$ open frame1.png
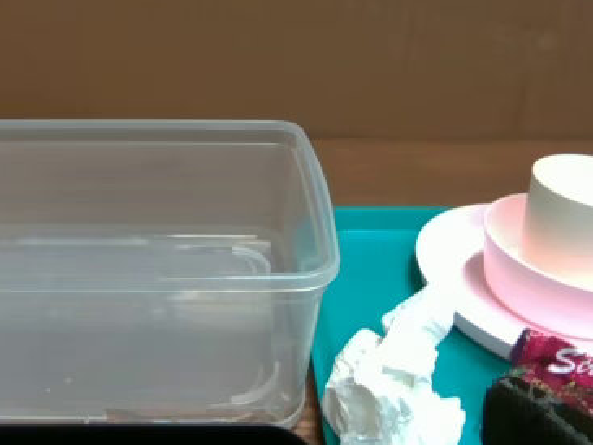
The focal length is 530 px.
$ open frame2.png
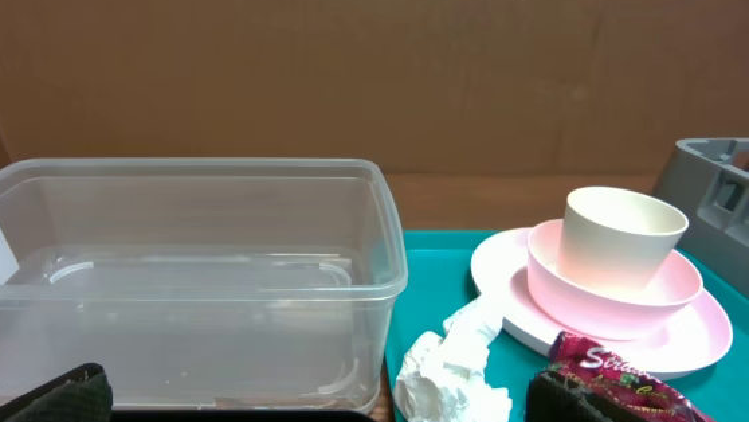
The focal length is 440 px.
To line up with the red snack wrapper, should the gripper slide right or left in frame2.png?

Right.

